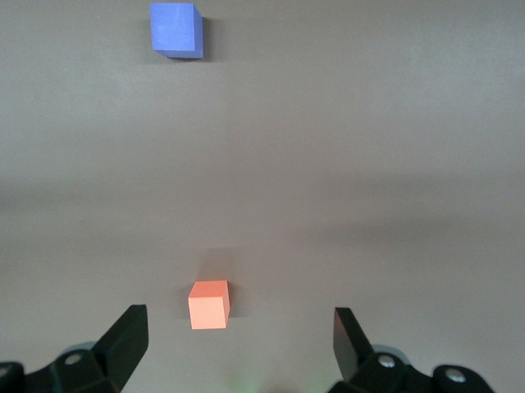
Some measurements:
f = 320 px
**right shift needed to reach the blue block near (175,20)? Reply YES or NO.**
NO.

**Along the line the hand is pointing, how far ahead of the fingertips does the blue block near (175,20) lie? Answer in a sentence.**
The approach depth from the fingertips to the blue block near (175,20) is about 0.305 m.

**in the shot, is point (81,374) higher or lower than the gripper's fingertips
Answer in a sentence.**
In the shot, point (81,374) appears lower than the gripper's fingertips.

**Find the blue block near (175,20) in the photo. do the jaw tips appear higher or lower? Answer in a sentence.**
In the photo, the jaw tips appear lower than the blue block near (175,20).

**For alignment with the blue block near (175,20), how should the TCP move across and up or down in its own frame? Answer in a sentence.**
The alignment correction needed for the blue block near (175,20) in gripper coordinates is 0.109 m left and 0.271 m up.

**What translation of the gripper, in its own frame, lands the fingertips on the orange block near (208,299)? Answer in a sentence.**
In the end effector's own frame, reaching the orange block near (208,299) takes a move of 0.082 m left, 0.159 m down and 0.367 m forward.

